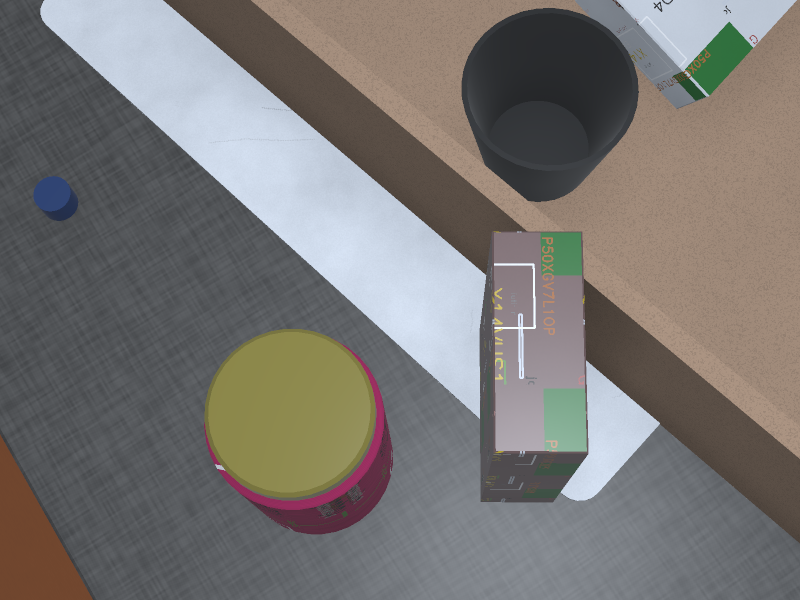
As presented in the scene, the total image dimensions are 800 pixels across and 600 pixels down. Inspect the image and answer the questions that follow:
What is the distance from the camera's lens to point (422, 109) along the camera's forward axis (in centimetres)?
75.5

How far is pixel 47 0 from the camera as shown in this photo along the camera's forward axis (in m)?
0.781

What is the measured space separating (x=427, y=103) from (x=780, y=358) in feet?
0.802

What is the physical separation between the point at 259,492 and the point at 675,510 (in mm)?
247

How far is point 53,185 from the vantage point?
0.734 m

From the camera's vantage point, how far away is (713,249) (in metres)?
0.727

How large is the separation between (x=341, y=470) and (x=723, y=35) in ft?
1.100

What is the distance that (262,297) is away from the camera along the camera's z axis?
730 mm

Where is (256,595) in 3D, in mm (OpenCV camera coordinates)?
(-76, 156, 687)

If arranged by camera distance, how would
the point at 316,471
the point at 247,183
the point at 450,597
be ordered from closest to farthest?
the point at 316,471, the point at 450,597, the point at 247,183

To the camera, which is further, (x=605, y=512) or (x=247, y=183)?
(x=247, y=183)

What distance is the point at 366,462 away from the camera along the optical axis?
57.8 centimetres

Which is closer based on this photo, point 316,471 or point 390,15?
point 316,471

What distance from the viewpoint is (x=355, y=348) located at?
721 millimetres

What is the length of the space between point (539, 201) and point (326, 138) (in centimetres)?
12.7

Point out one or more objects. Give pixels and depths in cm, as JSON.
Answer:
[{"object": "box", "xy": [532, 366], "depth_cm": 53.7}, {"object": "cap", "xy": [55, 198], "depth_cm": 73.2}]

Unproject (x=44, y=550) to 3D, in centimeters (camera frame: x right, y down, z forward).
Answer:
(-44.2, 31.1, 162.2)

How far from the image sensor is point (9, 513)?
64.41 inches
